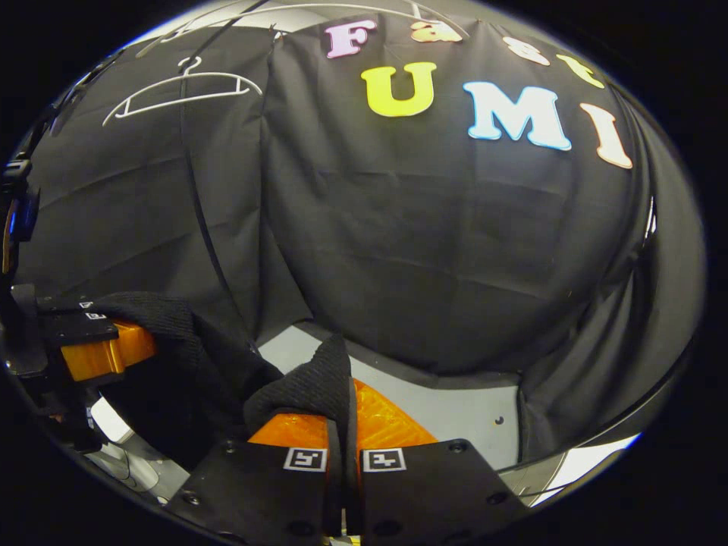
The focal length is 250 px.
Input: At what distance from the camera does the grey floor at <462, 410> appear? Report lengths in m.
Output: It's roughly 0.719 m from the lens.
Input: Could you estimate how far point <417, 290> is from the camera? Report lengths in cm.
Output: It's 83.2 cm away.
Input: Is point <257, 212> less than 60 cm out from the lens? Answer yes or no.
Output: no
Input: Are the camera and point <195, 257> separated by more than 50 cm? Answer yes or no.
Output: yes
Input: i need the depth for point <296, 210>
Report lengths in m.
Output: Approximately 0.948 m.
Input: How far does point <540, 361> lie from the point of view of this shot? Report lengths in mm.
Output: Looks like 708 mm.
